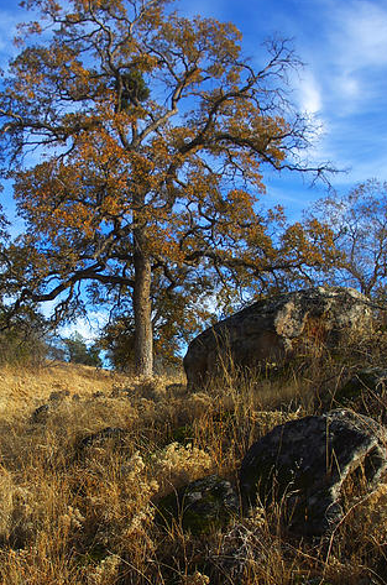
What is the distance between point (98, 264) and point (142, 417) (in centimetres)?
1346

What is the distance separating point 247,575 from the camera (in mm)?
3247

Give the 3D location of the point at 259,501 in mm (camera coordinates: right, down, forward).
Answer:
(456, 1473, 3803)

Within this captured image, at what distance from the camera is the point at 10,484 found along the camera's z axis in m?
4.59

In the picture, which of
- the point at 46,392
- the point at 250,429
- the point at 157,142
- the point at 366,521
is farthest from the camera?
the point at 157,142

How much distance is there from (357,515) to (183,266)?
58.0ft

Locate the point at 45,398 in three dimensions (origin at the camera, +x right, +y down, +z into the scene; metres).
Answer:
(-2.60, 1.86, 9.24)

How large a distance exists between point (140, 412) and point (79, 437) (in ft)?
2.83

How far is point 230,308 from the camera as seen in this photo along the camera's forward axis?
63.0ft

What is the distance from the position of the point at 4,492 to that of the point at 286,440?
241 centimetres

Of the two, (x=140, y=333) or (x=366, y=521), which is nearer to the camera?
(x=366, y=521)

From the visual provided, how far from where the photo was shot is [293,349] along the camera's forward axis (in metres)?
6.92

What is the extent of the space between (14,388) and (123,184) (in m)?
8.41

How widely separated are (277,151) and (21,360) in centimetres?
1178

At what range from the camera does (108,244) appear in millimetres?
18025

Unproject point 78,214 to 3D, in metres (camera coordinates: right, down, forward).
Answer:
(-3.35, -2.23, 15.78)

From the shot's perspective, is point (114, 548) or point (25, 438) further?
point (25, 438)

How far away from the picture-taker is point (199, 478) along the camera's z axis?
453 cm

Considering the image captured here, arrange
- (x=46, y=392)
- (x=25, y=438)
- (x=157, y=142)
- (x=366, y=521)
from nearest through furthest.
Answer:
1. (x=366, y=521)
2. (x=25, y=438)
3. (x=46, y=392)
4. (x=157, y=142)

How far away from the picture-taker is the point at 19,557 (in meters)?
3.56

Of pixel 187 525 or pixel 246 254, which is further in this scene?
pixel 246 254

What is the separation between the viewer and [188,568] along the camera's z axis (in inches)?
138

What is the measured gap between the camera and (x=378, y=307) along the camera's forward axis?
273 inches
